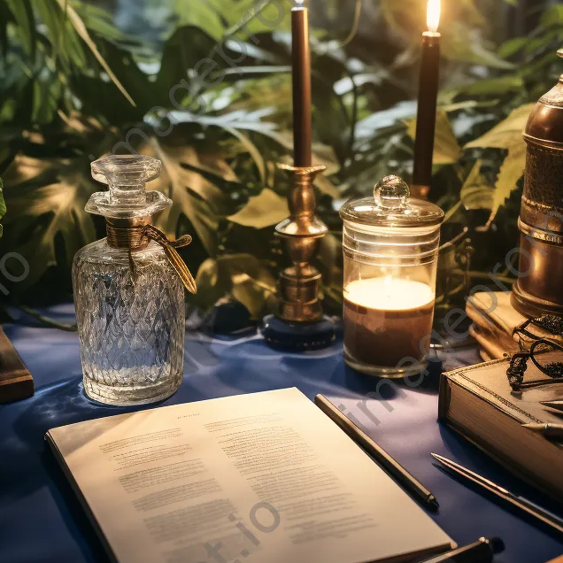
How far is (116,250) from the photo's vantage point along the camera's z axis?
2.80 feet

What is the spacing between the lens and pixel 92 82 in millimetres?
1212

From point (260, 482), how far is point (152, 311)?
251mm

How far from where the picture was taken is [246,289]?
107cm

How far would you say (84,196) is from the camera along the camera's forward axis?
1.08 m

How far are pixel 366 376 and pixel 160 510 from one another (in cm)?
35

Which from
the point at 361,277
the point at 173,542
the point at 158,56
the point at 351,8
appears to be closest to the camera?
the point at 173,542

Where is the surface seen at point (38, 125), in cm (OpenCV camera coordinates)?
(-35, -23, 119)

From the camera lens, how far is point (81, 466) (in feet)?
2.35

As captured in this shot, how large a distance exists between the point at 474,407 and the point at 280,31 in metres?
0.96

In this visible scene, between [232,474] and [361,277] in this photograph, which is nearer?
[232,474]

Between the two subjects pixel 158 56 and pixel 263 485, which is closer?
pixel 263 485

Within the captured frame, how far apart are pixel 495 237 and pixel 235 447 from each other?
571 millimetres

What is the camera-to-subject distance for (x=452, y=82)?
6.00 ft

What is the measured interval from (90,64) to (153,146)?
21 cm

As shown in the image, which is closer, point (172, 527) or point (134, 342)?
point (172, 527)

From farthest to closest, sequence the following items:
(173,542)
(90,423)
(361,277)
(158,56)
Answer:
(158,56) > (361,277) > (90,423) > (173,542)

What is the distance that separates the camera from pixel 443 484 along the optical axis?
0.72 metres

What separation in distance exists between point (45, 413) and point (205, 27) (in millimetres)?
873

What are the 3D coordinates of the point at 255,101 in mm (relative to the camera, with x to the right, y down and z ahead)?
(-43, -297, 1363)

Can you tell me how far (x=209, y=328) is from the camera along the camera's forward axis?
107cm

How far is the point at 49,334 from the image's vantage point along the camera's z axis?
1.06 meters

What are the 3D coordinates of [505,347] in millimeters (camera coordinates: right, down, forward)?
(248, 73, 916)
